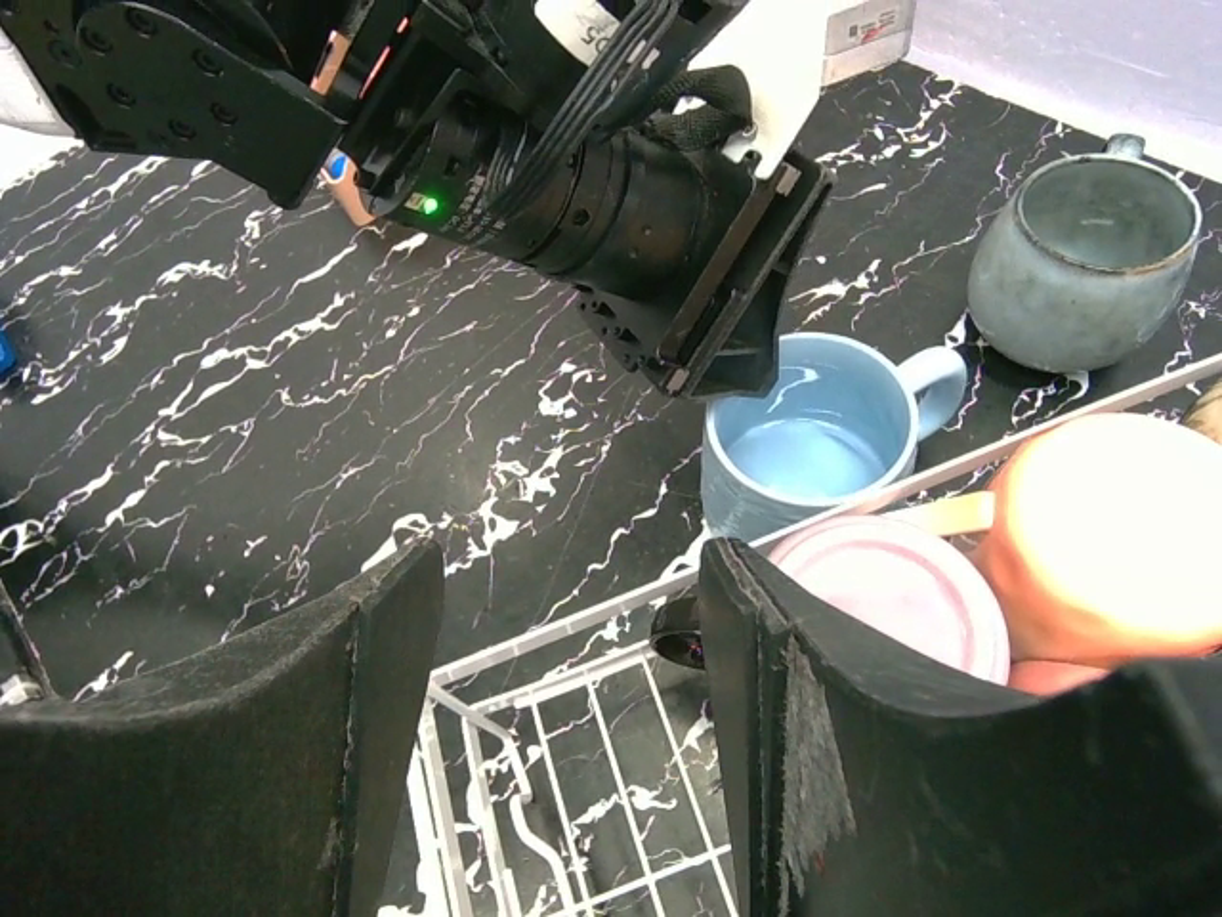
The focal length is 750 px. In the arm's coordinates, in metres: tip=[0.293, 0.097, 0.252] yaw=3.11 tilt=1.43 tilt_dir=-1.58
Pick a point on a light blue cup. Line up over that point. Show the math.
Light blue cup: at (846, 415)
Going straight down, the gripper lands at: (670, 762)
Gap right in the picture ≈ 0.101 m
Gap up in the picture ≈ 0.154 m
Picture right, in the arm's axes = (cos(yaw), sin(yaw)) = (cos(3.11), sin(3.11)) = (-1.000, 0.032)
Picture up, in the arm's axes = (-sin(yaw), cos(yaw)) = (-0.032, -1.000)
Move = gap right · picture right + gap up · picture up = 0.101 · (-1.000, 0.032) + 0.154 · (-0.032, -1.000) = (-0.106, -0.151) m
Target = tip + move = (0.293, 0.097) + (-0.106, -0.151) = (0.187, -0.054) m
Length of the move = √((-0.106)² + (-0.151)²) = 0.184 m
Lined up before moving (within 0.02 m)? 0.184 ≥ 0.02, so no
